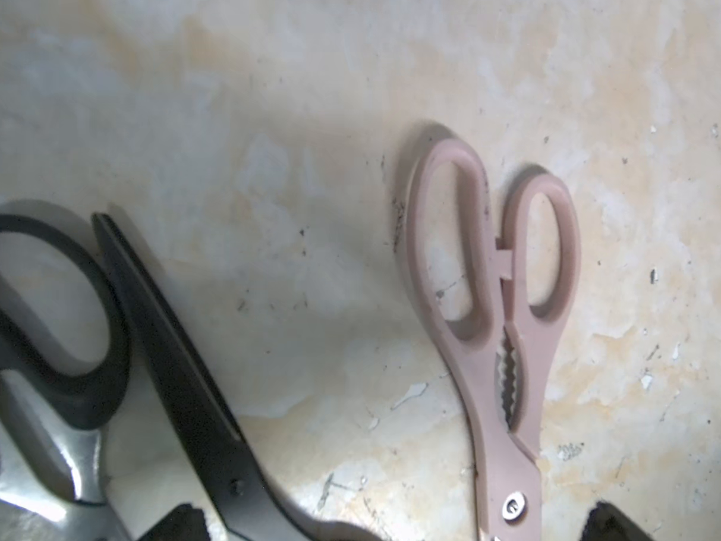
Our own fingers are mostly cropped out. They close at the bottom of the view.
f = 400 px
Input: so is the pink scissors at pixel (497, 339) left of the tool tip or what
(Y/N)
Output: N
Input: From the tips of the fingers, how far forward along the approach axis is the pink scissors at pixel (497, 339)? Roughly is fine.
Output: roughly 6 cm
